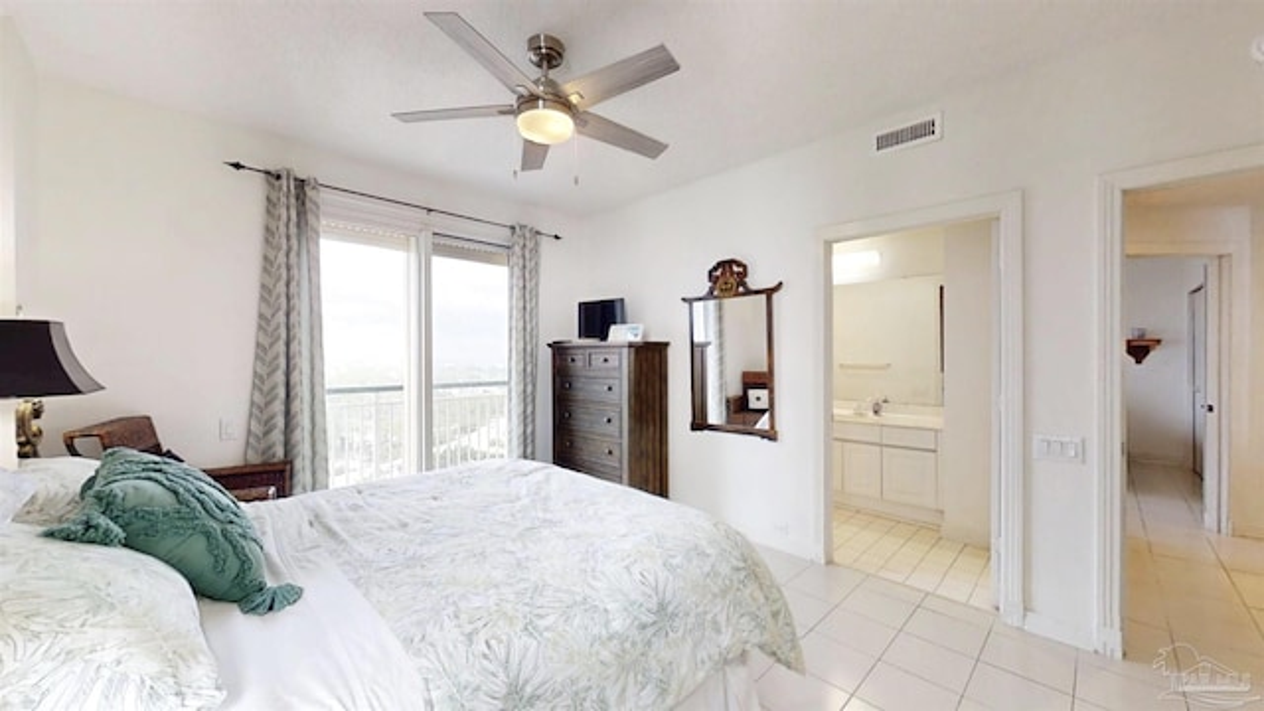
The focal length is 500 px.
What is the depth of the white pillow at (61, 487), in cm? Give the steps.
Edge pixels: (18, 467), (97, 467)
Actual span ~ 21.8 cm
Span in the image = 97 - 18 = 79 px
Depth = focal length * actual span / span in the image = 500 * 21.8 / 79 = 138.0 cm
